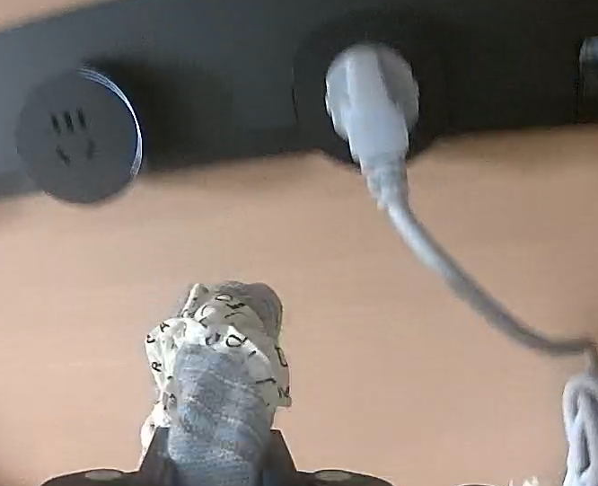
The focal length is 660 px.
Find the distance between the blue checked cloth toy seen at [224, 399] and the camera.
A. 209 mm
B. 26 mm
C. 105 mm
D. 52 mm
C
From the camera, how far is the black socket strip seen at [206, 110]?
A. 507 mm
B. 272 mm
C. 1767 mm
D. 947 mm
B
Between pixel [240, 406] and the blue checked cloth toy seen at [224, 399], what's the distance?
3 mm
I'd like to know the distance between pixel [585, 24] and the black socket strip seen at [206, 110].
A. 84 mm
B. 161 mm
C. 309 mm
B
